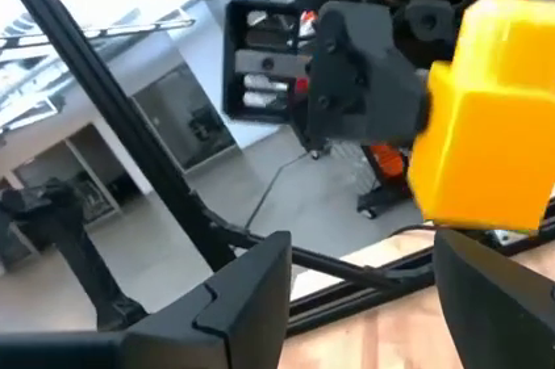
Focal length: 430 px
Prompt: How far must the end effector move forward until its tips are level with the yellow block at [489, 152], in millimeters? No need to be exact. Spell it out.
Response: eight millimetres

Prompt: Could you work out how far sideways the hand must move to line up with the yellow block at [489, 152], in millimeters? No need to be exact. Spell it out.
Response: right: thirty-three millimetres

Prompt: Up-down offset from the TCP line to the yellow block at [489, 152], per the wrist camera, in millimeters? No need to be exact. Spell it out.
Response: up: twenty-three millimetres

